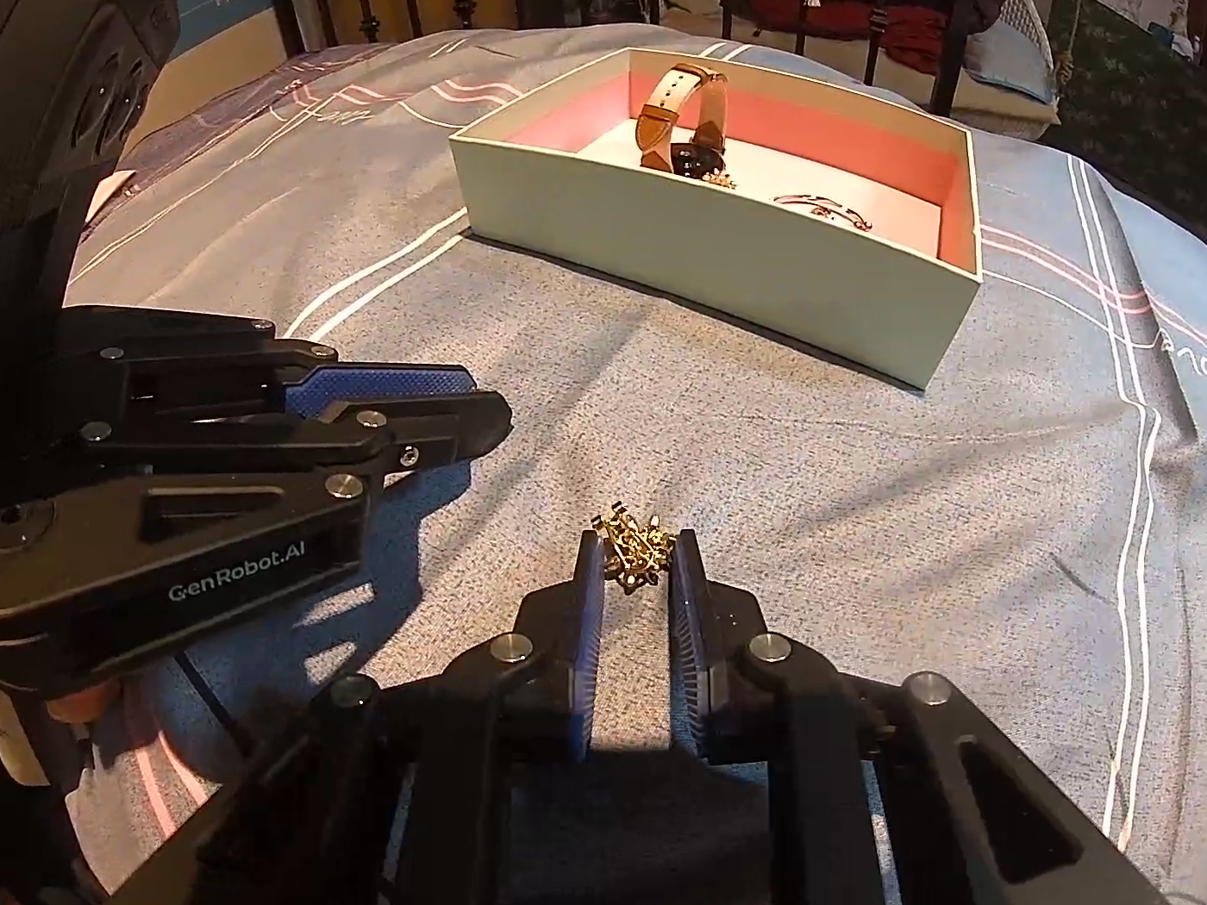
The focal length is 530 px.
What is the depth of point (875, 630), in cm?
10.8
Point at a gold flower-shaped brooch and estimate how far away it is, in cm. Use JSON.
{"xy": [634, 549], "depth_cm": 12.5}
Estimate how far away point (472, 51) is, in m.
0.387
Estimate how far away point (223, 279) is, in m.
0.203
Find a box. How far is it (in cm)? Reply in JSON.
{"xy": [705, 241], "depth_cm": 16.6}
